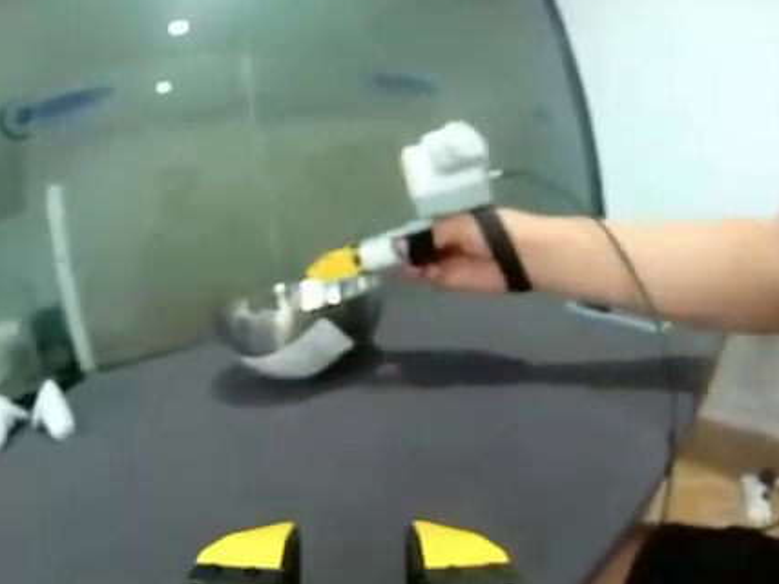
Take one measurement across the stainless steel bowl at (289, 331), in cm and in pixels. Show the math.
Actual span ≈ 16.0 cm
Opposite edges: (223, 343), (377, 317)
Span in pixels = √((377 - 223)² + (343 - 317)²) = 156 px
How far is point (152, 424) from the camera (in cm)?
35.6
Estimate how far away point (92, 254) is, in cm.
57.9
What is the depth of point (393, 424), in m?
0.296
